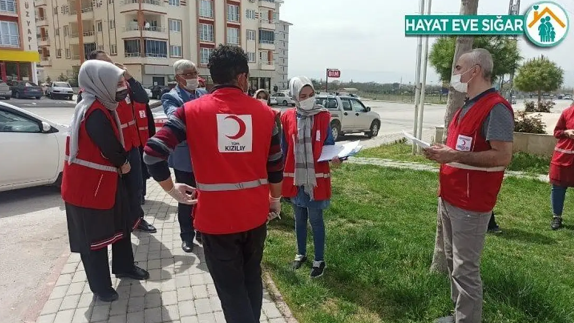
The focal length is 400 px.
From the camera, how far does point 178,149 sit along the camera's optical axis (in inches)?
165

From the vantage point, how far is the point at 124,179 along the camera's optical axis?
3.89m

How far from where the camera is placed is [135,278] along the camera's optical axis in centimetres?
382

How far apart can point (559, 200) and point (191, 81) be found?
511 centimetres

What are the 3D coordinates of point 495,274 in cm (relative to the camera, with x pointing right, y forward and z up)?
(182, 351, -99)

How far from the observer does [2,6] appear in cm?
3746

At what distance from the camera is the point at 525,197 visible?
709 centimetres

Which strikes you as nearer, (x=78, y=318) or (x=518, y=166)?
(x=78, y=318)

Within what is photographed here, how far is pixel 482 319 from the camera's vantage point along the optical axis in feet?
10.1

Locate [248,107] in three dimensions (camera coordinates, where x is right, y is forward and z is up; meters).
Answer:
(-0.22, 2.31, 0.31)

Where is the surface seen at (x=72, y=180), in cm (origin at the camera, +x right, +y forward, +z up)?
(-169, 318, -15)

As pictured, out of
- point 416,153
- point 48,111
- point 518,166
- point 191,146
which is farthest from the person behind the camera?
point 48,111

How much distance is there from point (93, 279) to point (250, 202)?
187 centimetres

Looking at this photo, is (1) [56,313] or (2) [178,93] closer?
(1) [56,313]

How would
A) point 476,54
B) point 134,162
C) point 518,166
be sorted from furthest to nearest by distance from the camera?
point 518,166
point 134,162
point 476,54

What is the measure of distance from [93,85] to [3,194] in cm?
510

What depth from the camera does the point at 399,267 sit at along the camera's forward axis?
3948 millimetres

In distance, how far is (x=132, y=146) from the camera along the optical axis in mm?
4508

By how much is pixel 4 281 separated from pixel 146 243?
1373mm

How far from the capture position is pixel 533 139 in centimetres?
988

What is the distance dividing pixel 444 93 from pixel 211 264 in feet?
209

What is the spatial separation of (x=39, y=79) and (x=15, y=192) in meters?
51.6

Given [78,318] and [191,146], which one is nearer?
[191,146]
